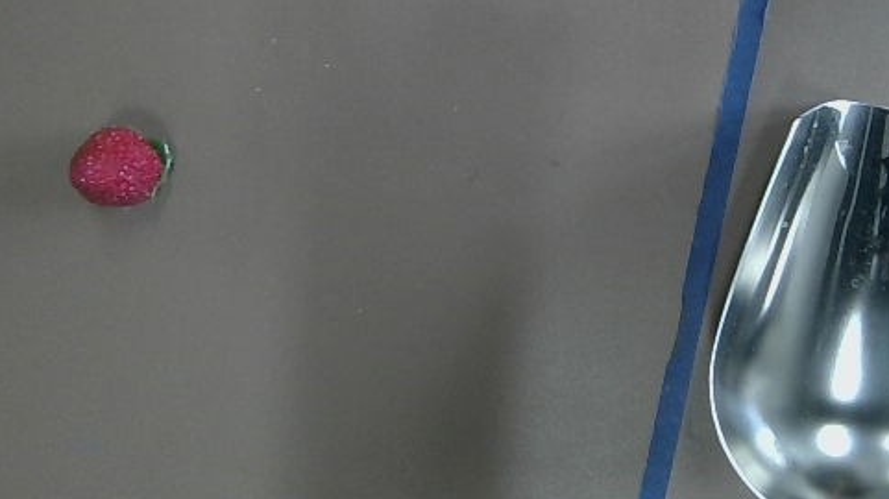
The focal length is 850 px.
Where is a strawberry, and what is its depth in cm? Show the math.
Location: (119, 167)
Endpoints: (104, 204), (134, 132)
Size in the image = √((134 - 104)² + (204 - 132)²) = 78 px
Actual size ≈ 2.9 cm
Depth = focal length × actual size / size in the image = 850 × 2.9 / 78 = 31.6 cm
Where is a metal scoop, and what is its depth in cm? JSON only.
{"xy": [858, 376], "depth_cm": 30.1}
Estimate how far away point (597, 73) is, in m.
0.325
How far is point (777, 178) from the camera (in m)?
0.314
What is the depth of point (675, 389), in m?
0.328
